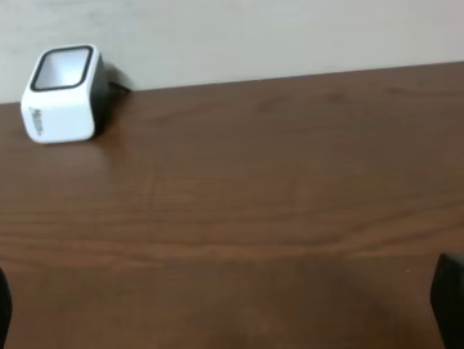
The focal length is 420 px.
### Are my finger tips less than 10 inches off from the white cube scanner?
(A) No
(B) Yes
A

